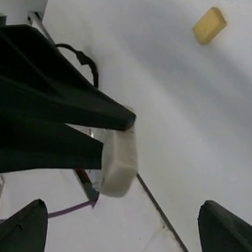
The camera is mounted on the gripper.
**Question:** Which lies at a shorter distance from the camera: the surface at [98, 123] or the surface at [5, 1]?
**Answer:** the surface at [98, 123]

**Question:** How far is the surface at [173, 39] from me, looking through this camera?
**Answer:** approximately 42.5 cm

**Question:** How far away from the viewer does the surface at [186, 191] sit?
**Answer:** approximately 40.8 cm

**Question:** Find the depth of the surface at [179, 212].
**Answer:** approximately 41.8 cm

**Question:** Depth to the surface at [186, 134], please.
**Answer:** approximately 40.9 cm

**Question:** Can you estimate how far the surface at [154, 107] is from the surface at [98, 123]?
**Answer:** approximately 29.1 cm

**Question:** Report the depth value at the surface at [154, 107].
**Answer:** approximately 45.4 cm

